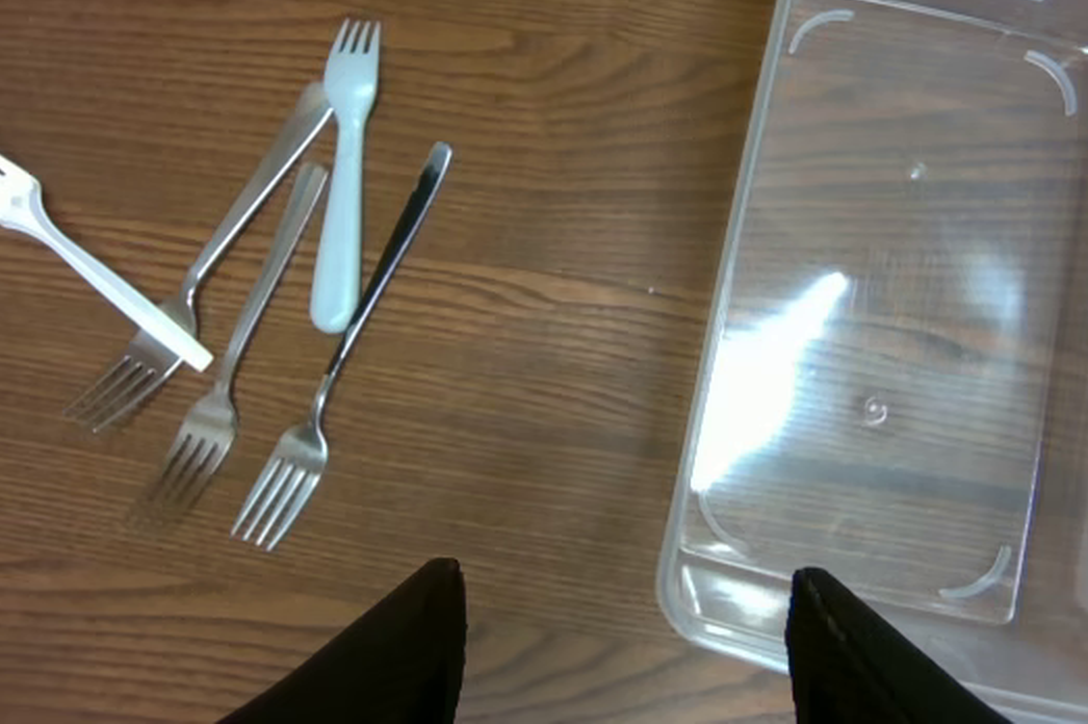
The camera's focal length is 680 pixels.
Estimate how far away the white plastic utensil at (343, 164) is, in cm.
34.2
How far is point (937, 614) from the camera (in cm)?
30.4
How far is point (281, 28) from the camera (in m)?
0.34
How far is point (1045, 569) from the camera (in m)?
0.31
